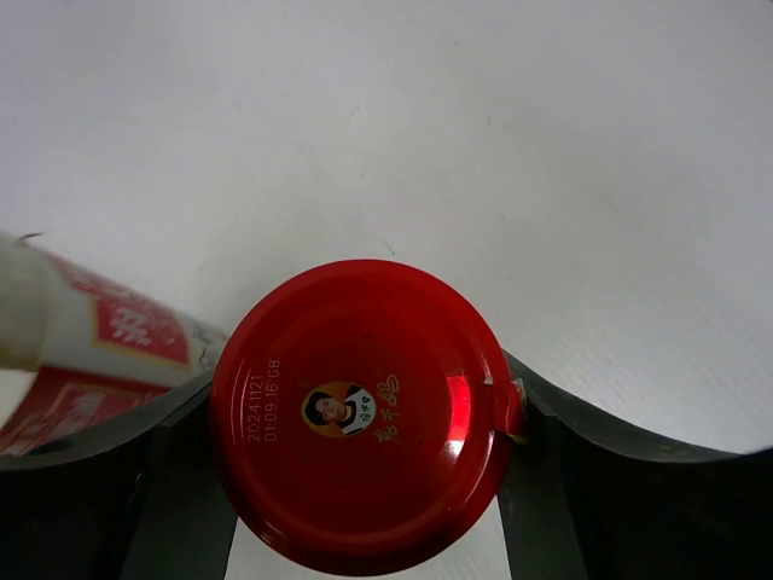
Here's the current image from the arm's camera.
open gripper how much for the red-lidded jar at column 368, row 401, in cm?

6.4 cm

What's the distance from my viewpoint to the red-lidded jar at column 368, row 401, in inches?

4.0 in

